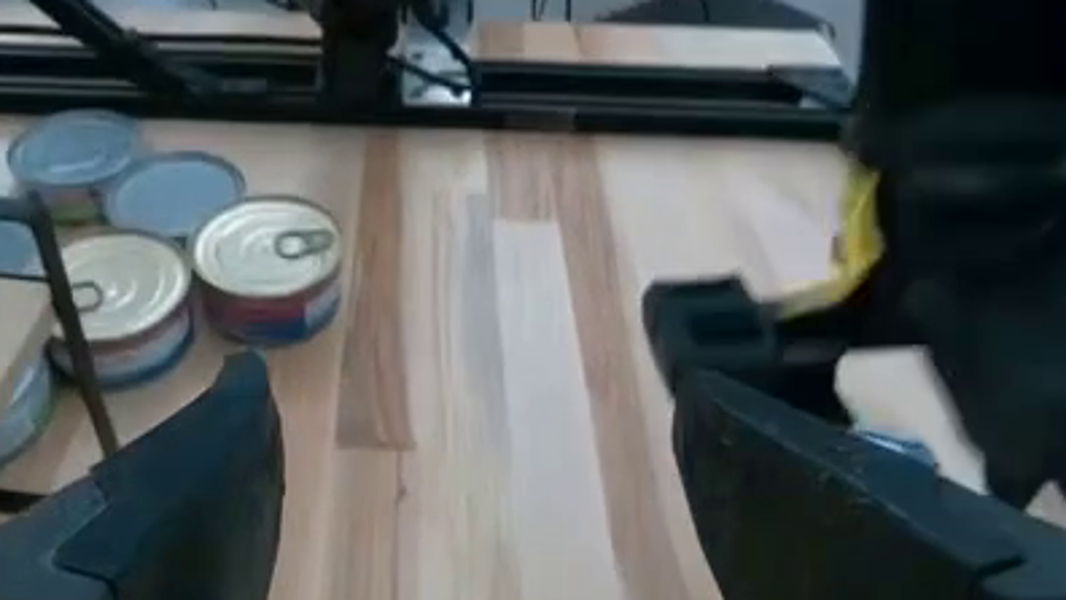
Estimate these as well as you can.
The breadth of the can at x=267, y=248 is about 77 mm.
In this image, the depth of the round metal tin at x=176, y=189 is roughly 534 mm.
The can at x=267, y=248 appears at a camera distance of 483 mm.
